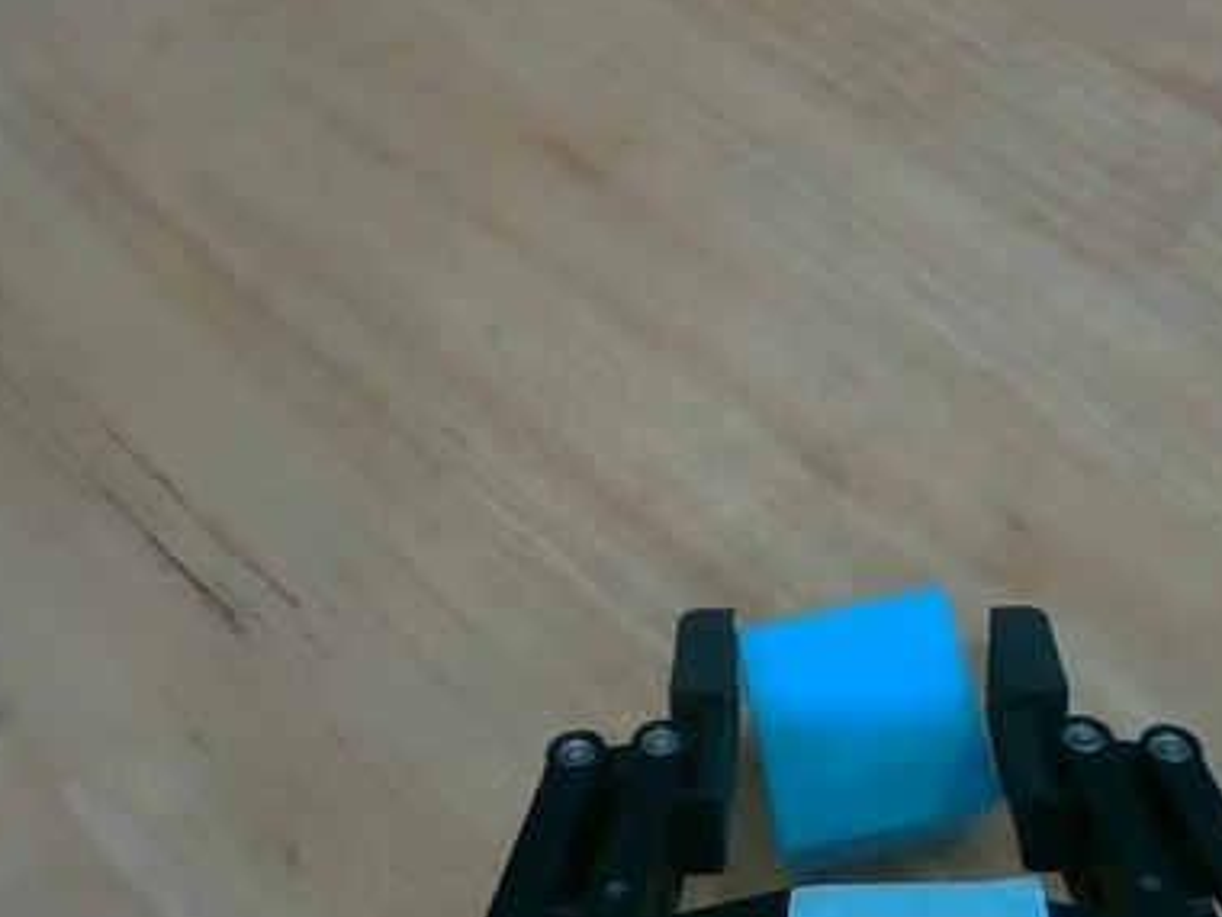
<question>Set the gripper width for the light blue block near (x=876, y=764): how wide is it? Report lengths in centimetres. Just the number.</question>
<answer>2.9</answer>
